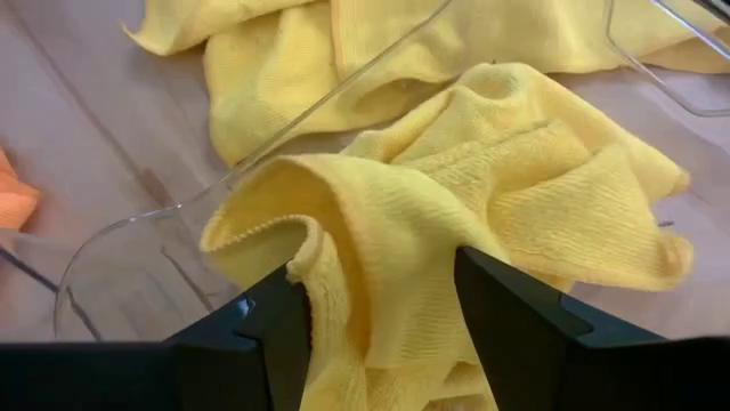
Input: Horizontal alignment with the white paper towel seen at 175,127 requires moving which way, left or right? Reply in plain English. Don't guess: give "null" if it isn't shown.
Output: null
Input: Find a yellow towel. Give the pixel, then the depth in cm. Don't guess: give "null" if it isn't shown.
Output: 501,217, 13.7 cm
